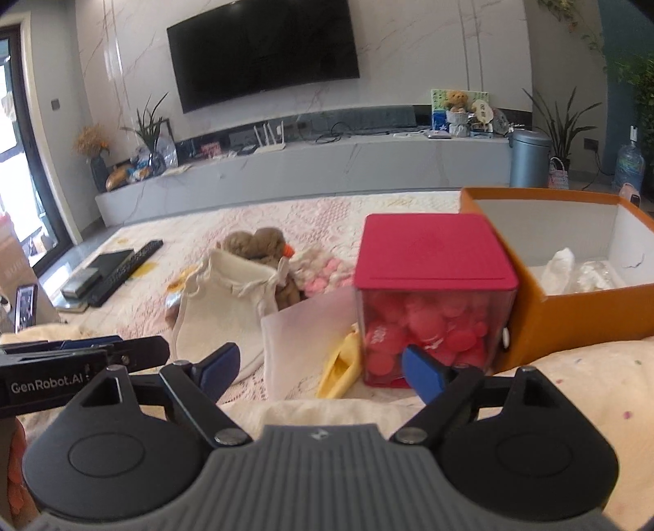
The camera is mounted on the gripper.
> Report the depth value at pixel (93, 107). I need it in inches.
69.8 in or so.
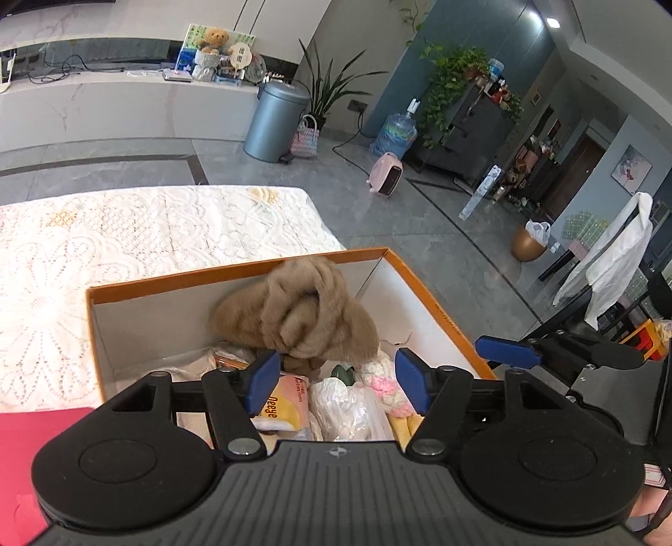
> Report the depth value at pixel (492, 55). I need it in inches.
82.8 in or so.
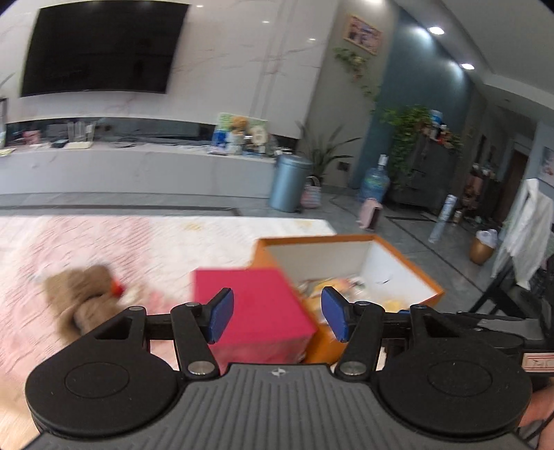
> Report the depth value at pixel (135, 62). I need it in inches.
48.4 in or so.
